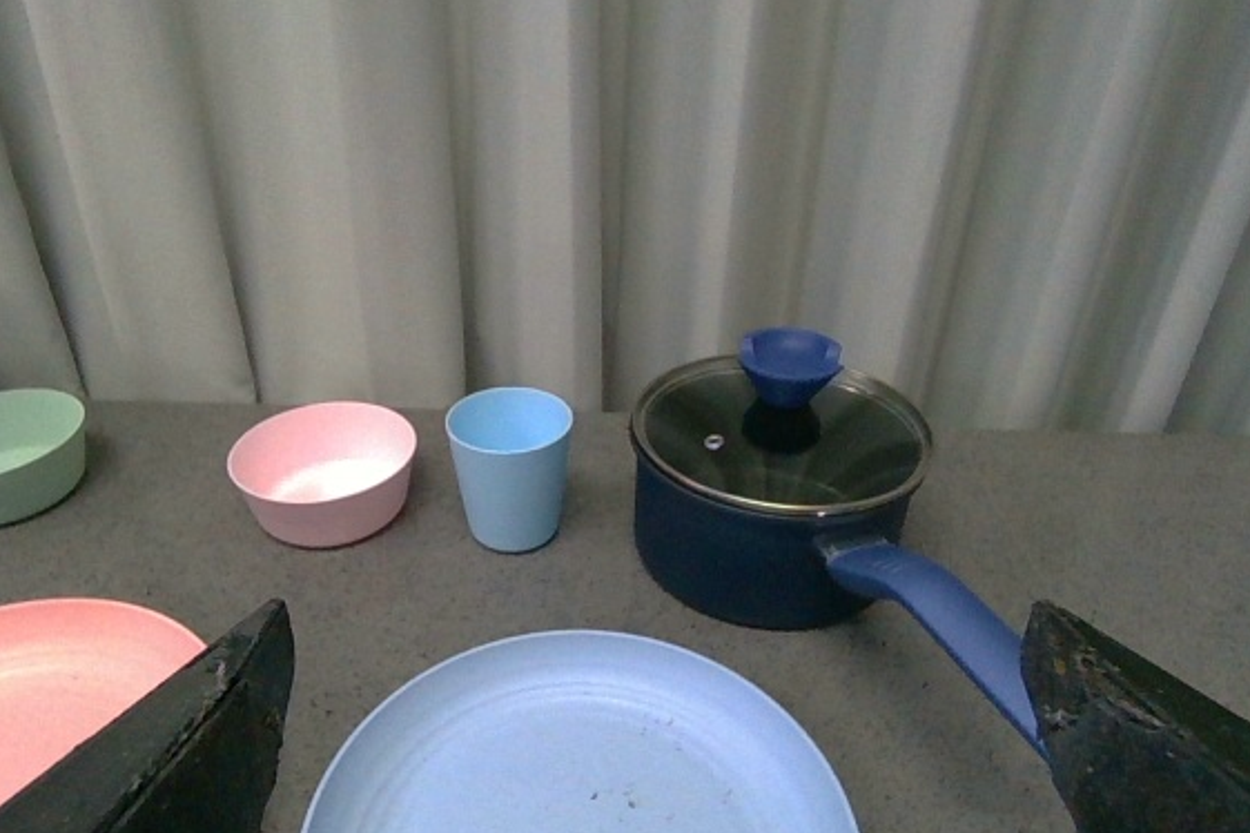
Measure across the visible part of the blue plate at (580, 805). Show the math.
Actual size ≈ 22.4 cm
Edges: (317, 789), (843, 789)
Size in pixels = 843 − 317 = 526 px
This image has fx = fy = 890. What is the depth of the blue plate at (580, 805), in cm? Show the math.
Depth = focal length × actual size ÷ size in pixels = 890 × 22.4 ÷ 526 = 37.9 cm
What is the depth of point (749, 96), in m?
0.612
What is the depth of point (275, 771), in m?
0.095
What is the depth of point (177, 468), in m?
0.645
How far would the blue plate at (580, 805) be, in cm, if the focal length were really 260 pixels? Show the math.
Depth = focal length × actual size ÷ size in pixels = 260 × 22.4 ÷ 526 = 11.1 cm
